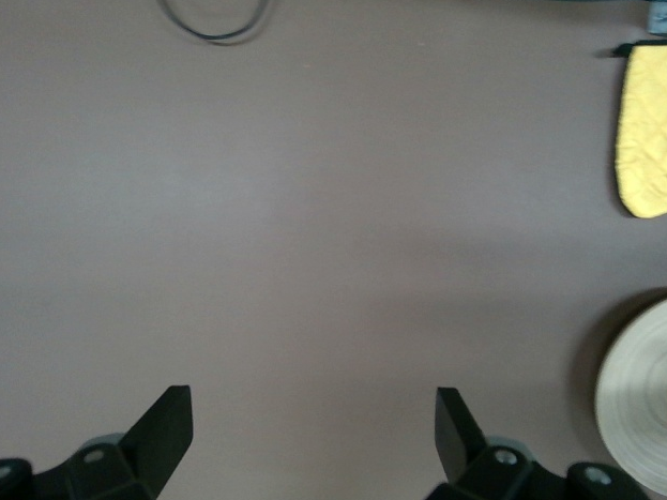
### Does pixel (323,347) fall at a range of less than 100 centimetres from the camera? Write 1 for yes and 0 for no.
1

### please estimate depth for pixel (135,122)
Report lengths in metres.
The depth is 0.563 metres.

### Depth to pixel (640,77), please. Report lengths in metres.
I'd estimate 0.542 metres.

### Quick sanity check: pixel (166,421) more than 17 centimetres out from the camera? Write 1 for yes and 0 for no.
0

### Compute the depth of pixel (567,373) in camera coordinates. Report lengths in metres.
About 0.592 metres from the camera.

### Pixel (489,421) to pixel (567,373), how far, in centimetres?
Best guess: 13.3 centimetres.

